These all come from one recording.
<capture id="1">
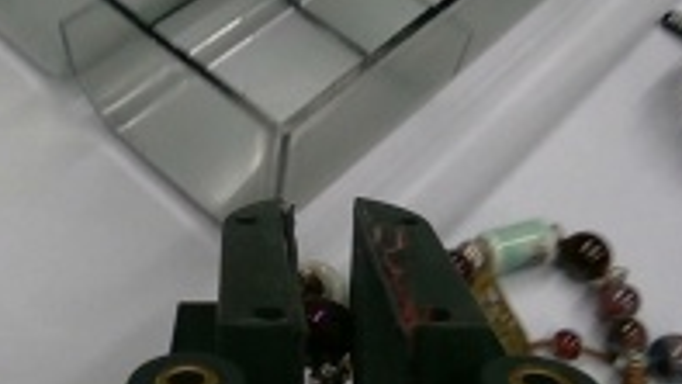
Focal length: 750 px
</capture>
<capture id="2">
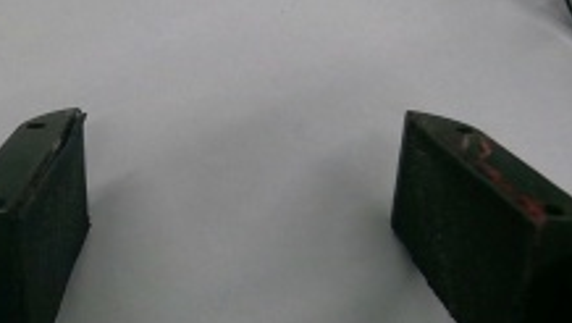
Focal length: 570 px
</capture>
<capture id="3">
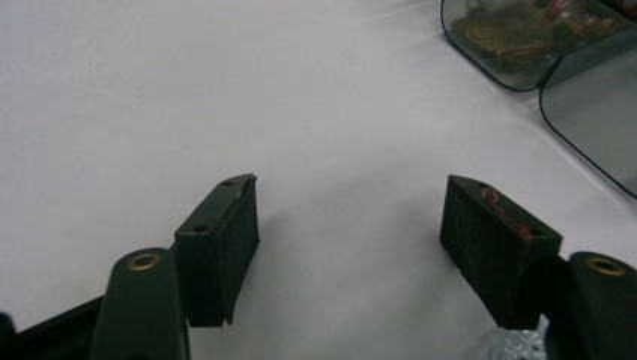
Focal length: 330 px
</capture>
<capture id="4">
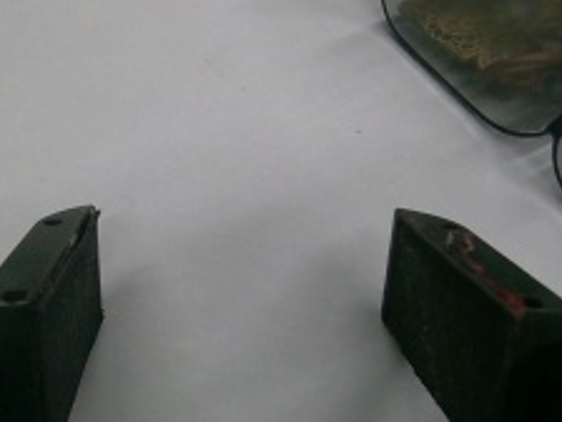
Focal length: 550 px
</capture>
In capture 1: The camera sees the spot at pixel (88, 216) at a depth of twenty-four centimetres.
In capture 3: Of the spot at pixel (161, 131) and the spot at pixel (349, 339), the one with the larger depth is the spot at pixel (161, 131).
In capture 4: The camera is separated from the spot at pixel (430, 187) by eighteen centimetres.
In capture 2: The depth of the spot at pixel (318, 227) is fourteen centimetres.
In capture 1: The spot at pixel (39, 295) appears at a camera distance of twenty-two centimetres.
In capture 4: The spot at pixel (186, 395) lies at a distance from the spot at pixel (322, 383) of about three centimetres.
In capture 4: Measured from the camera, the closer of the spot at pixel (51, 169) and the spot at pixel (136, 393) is the spot at pixel (136, 393).
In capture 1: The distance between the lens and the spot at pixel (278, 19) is thirty-one centimetres.
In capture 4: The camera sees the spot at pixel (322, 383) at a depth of thirteen centimetres.
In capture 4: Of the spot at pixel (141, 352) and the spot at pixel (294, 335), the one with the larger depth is the spot at pixel (294, 335).
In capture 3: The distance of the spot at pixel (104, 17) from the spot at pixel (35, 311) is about nineteen centimetres.
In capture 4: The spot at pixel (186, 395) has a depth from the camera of twelve centimetres.
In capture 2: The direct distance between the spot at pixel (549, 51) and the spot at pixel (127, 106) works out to fourteen centimetres.
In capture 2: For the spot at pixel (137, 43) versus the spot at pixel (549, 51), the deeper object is the spot at pixel (549, 51).
